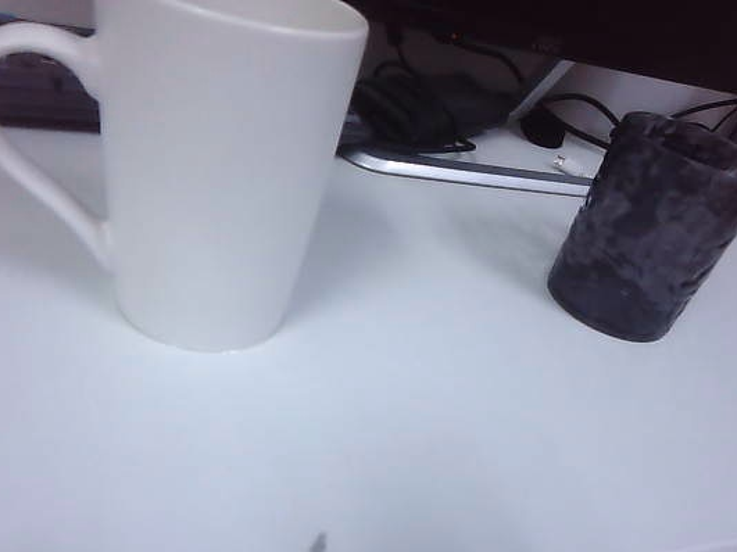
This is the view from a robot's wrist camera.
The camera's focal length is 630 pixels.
Query: For someone standing across from the camera and looking straight back at it, is the black cup @ (650,230) to the right or left of the white cup @ (219,168)?
Options: right | left
Result: left
Query: A helper must lay a rope straight from the camera to one object. Which requires the shortest rope, the black cup @ (650,230) or the white cup @ (219,168)?
Options: the white cup | the black cup
Result: the white cup
Query: With the camera held level facing south, which way from centre lies the black cup @ (650,230), west or east?
Options: east | west
Result: west
Query: Suppose we store range-from-camera for the black cup @ (650,230) and the white cup @ (219,168). Which gets the maximum of the two ranges, the black cup @ (650,230) or the white cup @ (219,168)?
Options: the black cup | the white cup
Result: the black cup
Query: Which way should the gripper drift, left or right, to steer clear of the white cup @ (219,168)?
Options: left | right
Result: right
